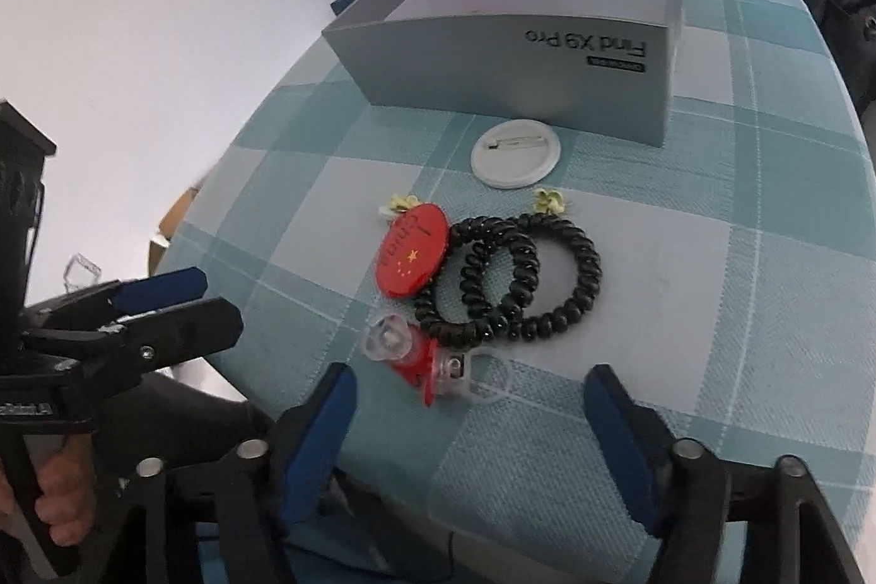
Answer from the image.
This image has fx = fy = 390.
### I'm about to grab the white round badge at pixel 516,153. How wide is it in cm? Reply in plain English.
roughly 4.2 centimeters

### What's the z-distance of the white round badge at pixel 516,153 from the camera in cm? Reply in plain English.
Somewhere near 17.3 centimeters.

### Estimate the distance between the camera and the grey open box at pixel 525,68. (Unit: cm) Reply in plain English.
Somewhere near 15.1 centimeters.

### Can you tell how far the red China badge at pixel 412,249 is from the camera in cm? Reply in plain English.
Estimated at 15.4 centimeters.

